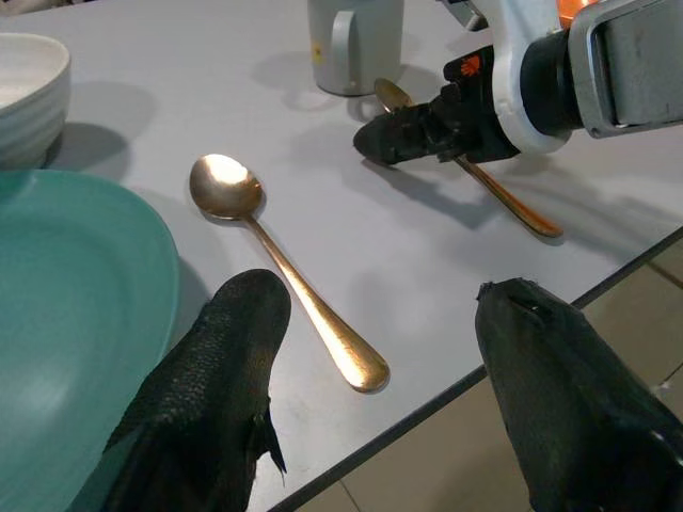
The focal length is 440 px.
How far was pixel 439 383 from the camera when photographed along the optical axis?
0.194 metres

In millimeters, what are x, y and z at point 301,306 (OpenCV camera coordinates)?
(-22, 25, 222)

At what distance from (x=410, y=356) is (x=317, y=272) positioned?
70 millimetres

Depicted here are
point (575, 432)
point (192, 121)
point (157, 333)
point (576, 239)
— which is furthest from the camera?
point (192, 121)

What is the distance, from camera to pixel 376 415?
185mm

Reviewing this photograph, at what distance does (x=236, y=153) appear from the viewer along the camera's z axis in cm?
32.1

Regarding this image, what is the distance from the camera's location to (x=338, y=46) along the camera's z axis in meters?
0.324

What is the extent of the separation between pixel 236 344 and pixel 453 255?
190 mm

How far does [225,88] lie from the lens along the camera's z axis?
0.394m

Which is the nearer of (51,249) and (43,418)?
(43,418)

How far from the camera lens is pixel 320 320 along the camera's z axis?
215mm

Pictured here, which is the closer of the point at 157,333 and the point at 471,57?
the point at 157,333

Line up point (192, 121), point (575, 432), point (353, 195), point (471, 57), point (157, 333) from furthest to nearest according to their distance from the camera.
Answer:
point (192, 121) → point (353, 195) → point (471, 57) → point (157, 333) → point (575, 432)

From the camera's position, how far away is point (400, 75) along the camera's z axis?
395 mm

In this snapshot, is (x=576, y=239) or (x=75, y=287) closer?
(x=75, y=287)

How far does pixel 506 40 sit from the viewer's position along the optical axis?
194 mm

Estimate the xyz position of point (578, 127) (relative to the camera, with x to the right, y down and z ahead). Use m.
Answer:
(0.106, -0.060, 0.196)

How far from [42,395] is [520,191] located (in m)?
0.279

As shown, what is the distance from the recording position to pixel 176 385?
2.47 inches

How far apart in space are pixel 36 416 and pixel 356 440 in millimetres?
132

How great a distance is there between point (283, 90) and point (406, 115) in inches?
6.84

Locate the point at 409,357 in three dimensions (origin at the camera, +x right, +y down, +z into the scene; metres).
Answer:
(0.030, 0.046, 0.203)

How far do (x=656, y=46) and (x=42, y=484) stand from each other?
0.878ft
